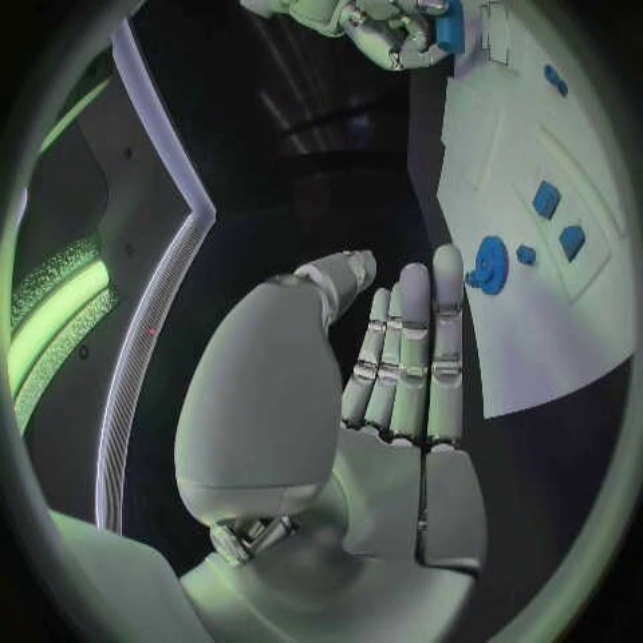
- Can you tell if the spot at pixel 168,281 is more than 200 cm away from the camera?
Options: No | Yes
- No
